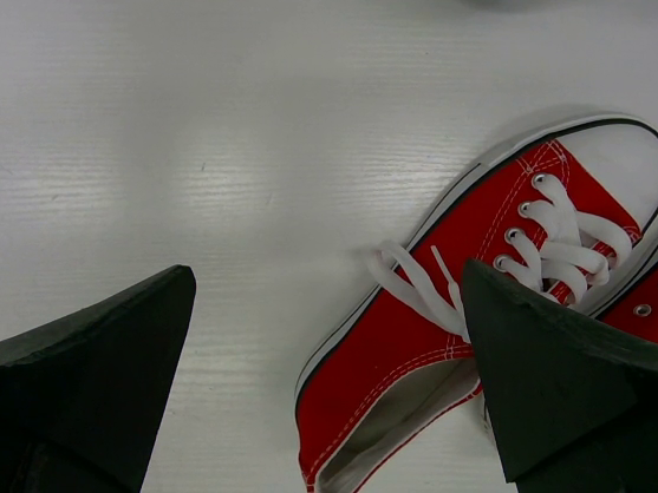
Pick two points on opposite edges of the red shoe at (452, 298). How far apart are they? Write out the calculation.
True size ≈ 23.6 cm
Opposite edges: (299, 432), (648, 127)
Size in the image = √((648 − 299)² + (432 − 127)²) = 463 px
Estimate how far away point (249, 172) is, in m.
0.27
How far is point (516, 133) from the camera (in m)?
0.28
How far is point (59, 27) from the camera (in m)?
0.27
